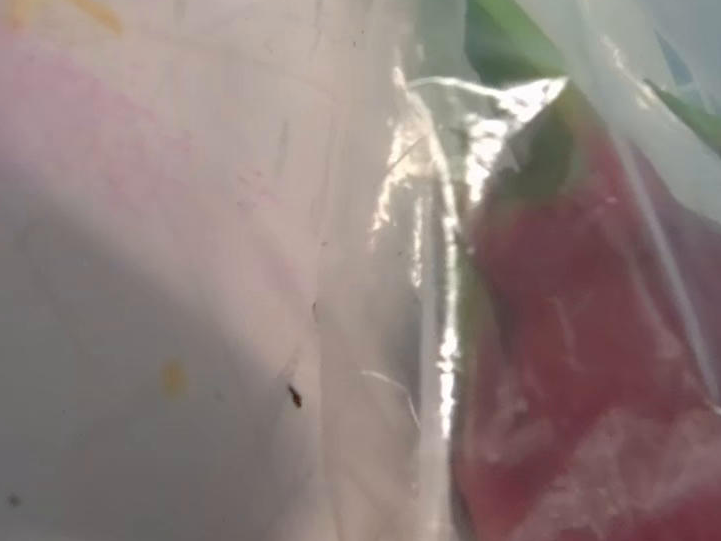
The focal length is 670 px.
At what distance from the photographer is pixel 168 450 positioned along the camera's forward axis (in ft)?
0.31

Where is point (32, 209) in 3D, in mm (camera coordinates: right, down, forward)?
(-40, -7, 84)

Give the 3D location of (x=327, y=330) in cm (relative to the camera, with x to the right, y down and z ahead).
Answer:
(-0.6, 1.0, 12.2)

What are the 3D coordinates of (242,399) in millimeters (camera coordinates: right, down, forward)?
(-18, 18, 106)

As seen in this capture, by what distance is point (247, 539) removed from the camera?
104 millimetres

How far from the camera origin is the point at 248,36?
114mm

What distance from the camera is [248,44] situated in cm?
11.4

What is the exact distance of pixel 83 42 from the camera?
9.1cm

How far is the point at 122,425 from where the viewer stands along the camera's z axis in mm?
90

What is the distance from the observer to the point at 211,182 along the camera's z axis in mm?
105

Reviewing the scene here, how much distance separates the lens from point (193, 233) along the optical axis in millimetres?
102

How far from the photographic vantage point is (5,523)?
7.8cm
